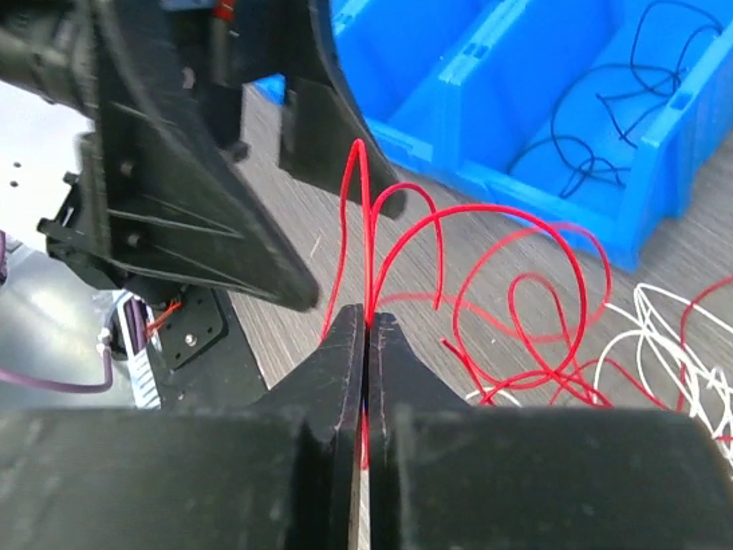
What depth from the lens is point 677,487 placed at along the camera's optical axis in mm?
31

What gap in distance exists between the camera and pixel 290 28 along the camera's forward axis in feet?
0.81

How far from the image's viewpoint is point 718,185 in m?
0.35

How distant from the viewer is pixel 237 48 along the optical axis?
0.22 metres

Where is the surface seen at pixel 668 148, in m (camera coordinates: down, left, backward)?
(-0.072, -0.172, -0.291)

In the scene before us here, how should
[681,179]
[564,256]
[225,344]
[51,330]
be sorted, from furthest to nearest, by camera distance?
[51,330] > [225,344] > [564,256] > [681,179]

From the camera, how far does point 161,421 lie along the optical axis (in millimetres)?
34

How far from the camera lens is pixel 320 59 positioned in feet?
0.81

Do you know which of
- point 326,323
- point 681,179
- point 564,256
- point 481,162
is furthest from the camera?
point 326,323

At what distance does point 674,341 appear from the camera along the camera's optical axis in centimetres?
32.4

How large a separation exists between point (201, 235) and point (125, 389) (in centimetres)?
40.0

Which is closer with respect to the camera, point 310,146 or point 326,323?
point 310,146

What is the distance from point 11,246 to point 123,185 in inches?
28.57

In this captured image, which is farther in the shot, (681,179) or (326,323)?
(326,323)

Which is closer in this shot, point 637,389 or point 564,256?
point 637,389

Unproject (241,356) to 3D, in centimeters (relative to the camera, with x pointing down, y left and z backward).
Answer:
(7.3, 11.2, -47.5)

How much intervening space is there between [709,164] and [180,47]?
35.5 cm

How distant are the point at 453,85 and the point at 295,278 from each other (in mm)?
228

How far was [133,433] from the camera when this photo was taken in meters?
0.03

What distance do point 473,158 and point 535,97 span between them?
0.08 metres

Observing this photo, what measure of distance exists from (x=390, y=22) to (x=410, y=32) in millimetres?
29

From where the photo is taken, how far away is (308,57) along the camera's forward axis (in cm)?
25.0

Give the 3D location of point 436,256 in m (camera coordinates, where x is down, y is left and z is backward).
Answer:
(-0.015, -0.058, -0.433)
